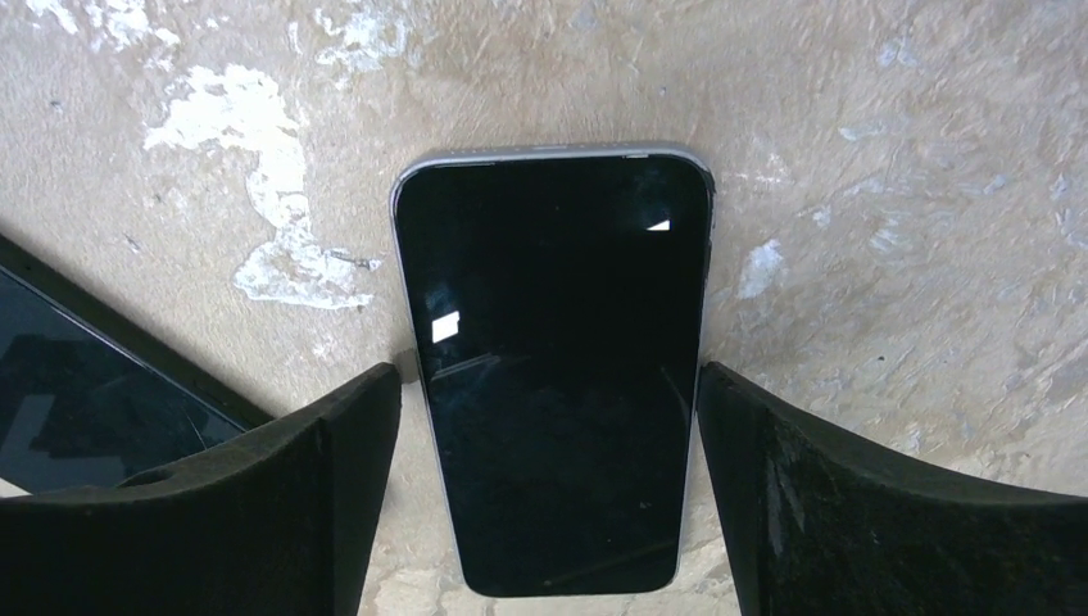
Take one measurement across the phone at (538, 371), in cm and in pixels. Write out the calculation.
Actual size ~ 7.2 cm
Edges: (420, 375), (697, 366)
Size in pixels = sqrt((697 - 420)**2 + (375 - 366)**2) = 277 px
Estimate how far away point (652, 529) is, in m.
0.17
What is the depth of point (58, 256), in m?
0.13
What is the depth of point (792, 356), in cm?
14.9
